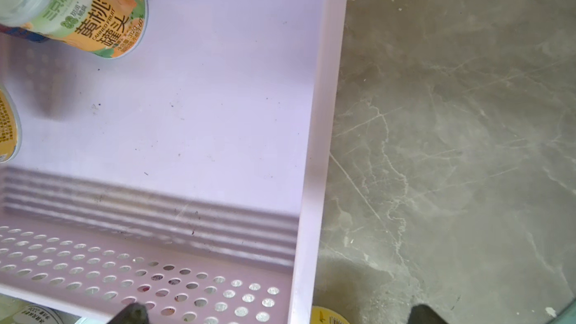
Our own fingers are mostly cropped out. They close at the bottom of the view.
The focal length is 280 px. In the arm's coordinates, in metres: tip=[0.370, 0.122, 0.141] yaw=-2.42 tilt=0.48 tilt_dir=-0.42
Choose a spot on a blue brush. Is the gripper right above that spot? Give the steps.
Blue brush: at (575, 323)
Going straight down, the gripper lands at: (294, 258)
Offset right in the picture ≈ 0.185 m
Offset up in the picture ≈ -0.056 m
Picture right, in the arm's axes = (cos(yaw), sin(yaw)) = (cos(-2.42), sin(-2.42)) = (-0.751, -0.661)
Picture up, in the arm's axes = (-sin(yaw), cos(yaw)) = (0.661, -0.751)
Move = offset right × picture right + offset up × picture up = 0.185 × (-0.751, -0.661) + (-0.056) × (0.661, -0.751) = (-0.176, -0.080) m
Target = tip + move = (0.370, 0.122) + (-0.176, -0.080) = (0.194, 0.042) m
Distance to move = √((-0.176)² + (-0.080)²) = 0.193 m
Lined up (within 0.02 m)? 0.193 ≥ 0.02, so no
